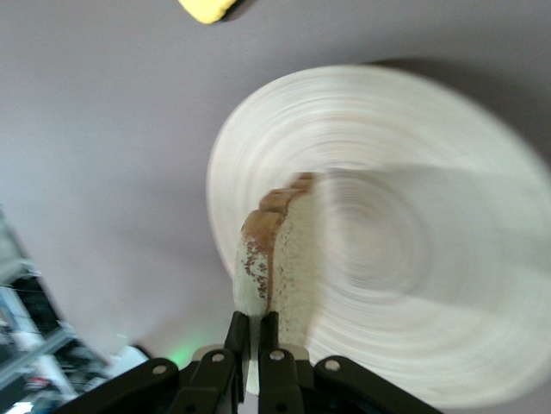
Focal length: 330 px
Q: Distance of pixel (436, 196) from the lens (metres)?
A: 0.231
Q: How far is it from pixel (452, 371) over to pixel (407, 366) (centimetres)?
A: 4.1
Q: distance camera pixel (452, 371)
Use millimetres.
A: 278
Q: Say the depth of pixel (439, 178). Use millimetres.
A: 224
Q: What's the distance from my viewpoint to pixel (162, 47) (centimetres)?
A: 35.2
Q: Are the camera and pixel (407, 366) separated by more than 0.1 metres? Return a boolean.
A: true
